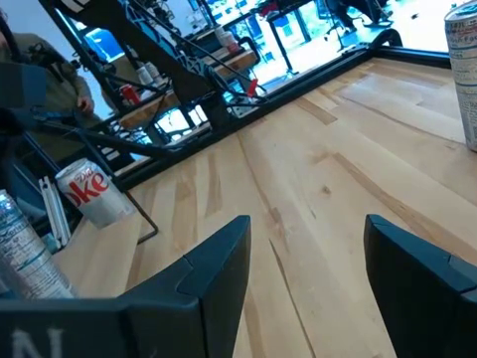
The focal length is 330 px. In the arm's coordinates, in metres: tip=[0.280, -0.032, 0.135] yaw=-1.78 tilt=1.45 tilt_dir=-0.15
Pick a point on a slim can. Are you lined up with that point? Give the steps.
Slim can: at (2, 229)
Spot straight below the gripper: below the picture
Offset right in the picture ≈ -0.259 m
Offset up in the picture ≈ 0.122 m
Picture right, in the arm's axes = (cos(yaw), sin(yaw)) = (cos(-1.78), sin(-1.78)) = (-0.208, -0.978)
Picture up, in the arm's axes = (-sin(yaw), cos(yaw)) = (0.978, -0.208)
Move = offset right × picture right + offset up × picture up = -0.259 × (-0.208, -0.978) + 0.122 × (0.978, -0.208) = (0.173, 0.228) m
New position = tip + move = (0.280, -0.032) + (0.173, 0.228) = (0.453, 0.196) m
Length of the move = √(0.173² + 0.228²) = 0.286 m
Lined up (within 0.02 m)? 0.286 ≥ 0.02, so no
